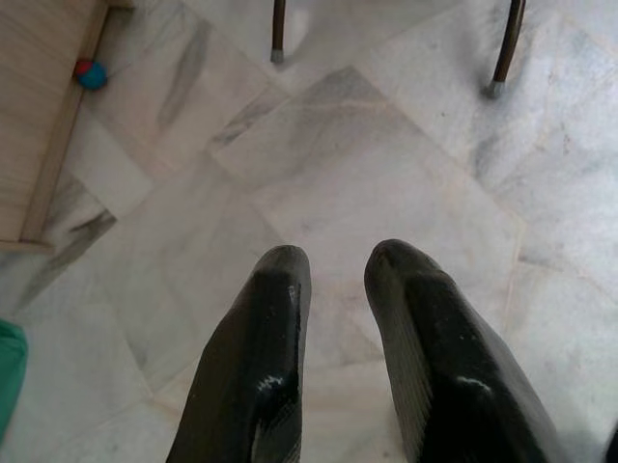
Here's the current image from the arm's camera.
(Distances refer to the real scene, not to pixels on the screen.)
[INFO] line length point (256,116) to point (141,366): 57.8 cm
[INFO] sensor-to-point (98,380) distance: 82.8 cm
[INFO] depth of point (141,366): 81.3 cm
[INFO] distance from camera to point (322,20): 82.5 cm
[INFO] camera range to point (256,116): 82.4 cm
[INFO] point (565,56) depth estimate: 70.2 cm
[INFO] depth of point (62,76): 79.9 cm
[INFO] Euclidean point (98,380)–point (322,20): 90.2 cm
